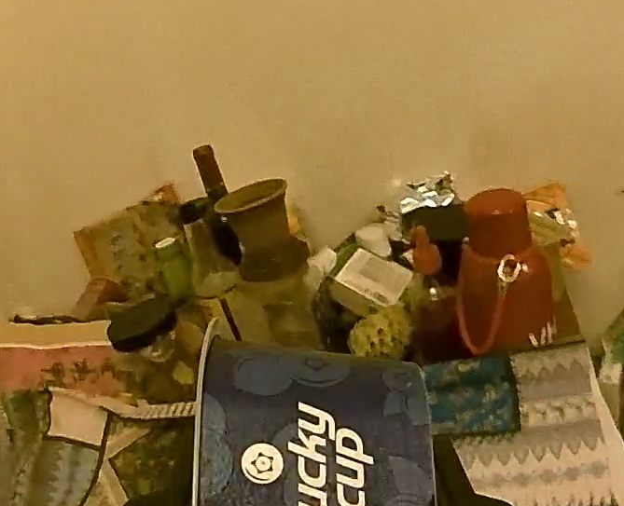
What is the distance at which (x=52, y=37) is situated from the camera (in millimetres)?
875

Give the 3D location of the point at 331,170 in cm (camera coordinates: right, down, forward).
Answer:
(3.1, -13.2, 90.4)

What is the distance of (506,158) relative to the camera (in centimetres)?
83.5

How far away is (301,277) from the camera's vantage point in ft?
2.171

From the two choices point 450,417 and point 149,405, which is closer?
point 450,417

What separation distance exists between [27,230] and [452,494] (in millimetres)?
1160

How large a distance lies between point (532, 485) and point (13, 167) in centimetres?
103.0

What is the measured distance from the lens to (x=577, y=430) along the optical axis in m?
0.497

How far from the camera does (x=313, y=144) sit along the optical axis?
2.919 ft

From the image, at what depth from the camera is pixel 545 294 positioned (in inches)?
21.42

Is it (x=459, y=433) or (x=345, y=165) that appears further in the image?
(x=345, y=165)

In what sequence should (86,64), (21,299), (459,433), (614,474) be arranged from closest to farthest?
(614,474), (459,433), (86,64), (21,299)

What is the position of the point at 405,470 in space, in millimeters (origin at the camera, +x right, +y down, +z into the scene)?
(17, 38, 96)

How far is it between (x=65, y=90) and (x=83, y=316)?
39.7 cm

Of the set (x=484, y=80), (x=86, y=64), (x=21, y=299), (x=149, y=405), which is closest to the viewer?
(x=149, y=405)

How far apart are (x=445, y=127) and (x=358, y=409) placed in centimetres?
78.6

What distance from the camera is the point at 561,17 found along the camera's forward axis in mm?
718

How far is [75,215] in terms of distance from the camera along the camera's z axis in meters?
1.036

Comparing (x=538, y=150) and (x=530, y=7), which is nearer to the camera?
(x=530, y=7)

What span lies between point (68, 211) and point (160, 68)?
351 mm

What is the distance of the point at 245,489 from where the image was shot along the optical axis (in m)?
0.088

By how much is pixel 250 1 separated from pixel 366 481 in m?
0.826

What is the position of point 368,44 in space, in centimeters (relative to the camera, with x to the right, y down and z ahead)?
(8.2, -30.7, 80.0)
